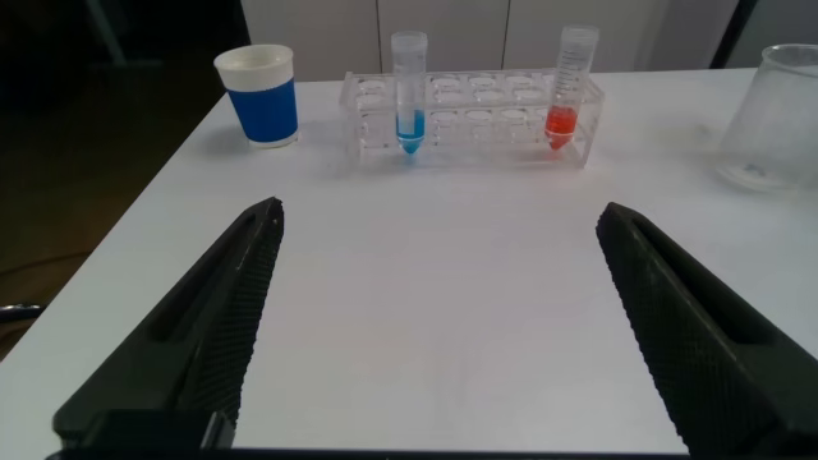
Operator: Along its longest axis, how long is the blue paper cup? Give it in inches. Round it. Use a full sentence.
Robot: From one end to the other, the blue paper cup is roughly 4 inches.
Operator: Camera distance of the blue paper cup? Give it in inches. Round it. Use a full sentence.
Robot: Relative to the camera, the blue paper cup sits at a depth of 16 inches.
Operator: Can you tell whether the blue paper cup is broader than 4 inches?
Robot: No.
